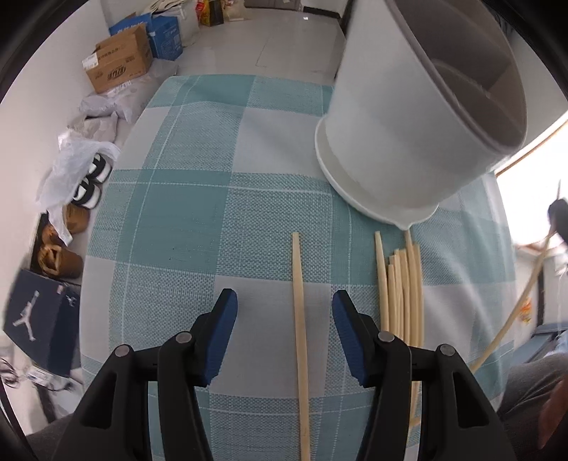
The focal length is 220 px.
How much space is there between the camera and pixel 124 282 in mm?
113

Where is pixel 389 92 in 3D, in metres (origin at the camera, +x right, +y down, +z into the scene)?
(0.041, -0.059, 0.063)

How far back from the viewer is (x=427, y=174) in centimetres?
8.5

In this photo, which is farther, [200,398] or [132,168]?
[132,168]

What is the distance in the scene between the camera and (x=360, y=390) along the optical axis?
0.113 meters

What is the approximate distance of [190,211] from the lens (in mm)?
132

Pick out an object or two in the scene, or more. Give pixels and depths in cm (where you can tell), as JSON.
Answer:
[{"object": "plastic bag", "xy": [78, 176]}, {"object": "dark shoebox", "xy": [32, 312]}, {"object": "white utensil holder", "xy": [419, 117], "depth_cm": 6.1}, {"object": "teal checked tablecloth", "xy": [199, 220], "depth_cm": 13.1}, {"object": "single wooden chopstick", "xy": [300, 330], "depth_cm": 12.1}]

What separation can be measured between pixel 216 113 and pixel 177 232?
10.8cm

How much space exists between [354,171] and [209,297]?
0.112 meters

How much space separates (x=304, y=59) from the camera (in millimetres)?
839

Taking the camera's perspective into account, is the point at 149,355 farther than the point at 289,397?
No

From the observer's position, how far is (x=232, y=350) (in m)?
0.113

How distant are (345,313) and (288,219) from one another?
0.228ft

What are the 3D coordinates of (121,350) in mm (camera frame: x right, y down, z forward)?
(-63, 43, 60)

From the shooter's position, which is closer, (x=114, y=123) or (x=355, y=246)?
(x=355, y=246)

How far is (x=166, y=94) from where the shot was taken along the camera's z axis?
0.159m

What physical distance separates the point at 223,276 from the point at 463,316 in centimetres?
19.6

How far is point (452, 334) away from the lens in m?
0.128
